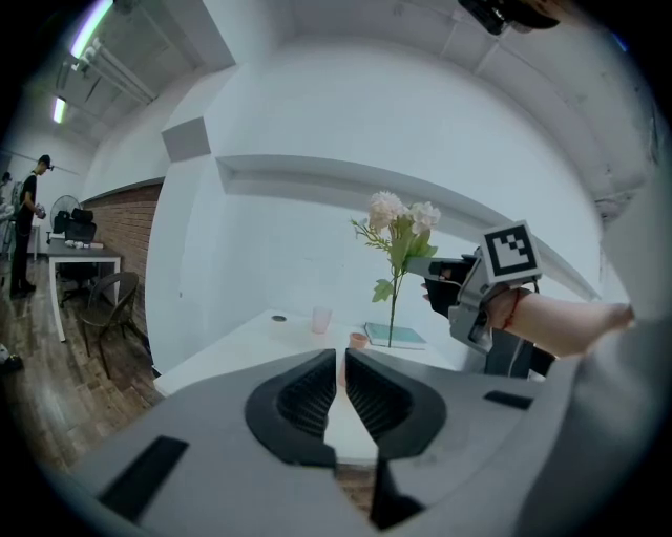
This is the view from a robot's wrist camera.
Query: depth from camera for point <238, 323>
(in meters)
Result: 0.785 m
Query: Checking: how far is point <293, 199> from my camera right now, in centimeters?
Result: 76.5 cm
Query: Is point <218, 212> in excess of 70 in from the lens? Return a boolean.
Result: false
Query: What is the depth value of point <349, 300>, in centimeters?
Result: 76.5 cm
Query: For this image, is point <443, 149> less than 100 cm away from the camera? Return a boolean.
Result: true
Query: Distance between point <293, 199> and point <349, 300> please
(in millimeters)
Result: 587 mm
